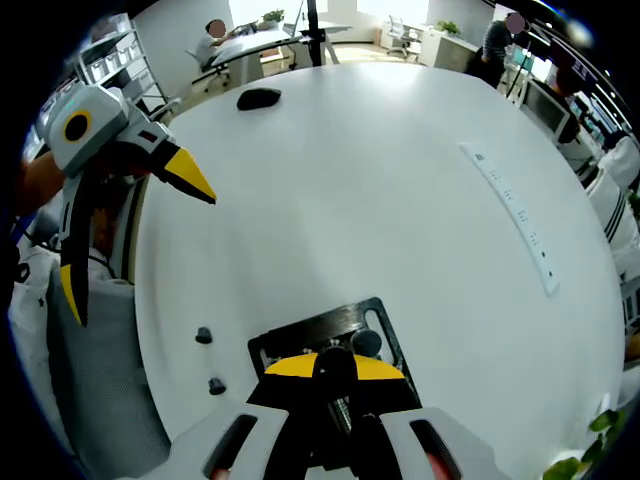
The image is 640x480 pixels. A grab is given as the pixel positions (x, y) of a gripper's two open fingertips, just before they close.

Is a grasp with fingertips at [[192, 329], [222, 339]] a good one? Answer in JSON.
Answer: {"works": true}

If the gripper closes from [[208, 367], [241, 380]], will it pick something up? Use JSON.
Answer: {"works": false, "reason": "misses"}

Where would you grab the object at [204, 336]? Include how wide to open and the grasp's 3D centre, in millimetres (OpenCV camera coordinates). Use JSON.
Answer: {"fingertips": [[193, 333], [220, 339]], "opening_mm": 38, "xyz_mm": [-132, 85, 188]}

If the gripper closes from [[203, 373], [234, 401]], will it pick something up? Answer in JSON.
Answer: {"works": true}

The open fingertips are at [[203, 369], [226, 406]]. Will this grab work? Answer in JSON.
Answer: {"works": true}

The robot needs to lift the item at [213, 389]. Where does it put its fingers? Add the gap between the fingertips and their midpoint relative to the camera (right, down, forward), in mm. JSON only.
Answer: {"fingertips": [[209, 368], [226, 402]], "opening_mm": 41, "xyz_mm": [-118, 135, 169]}

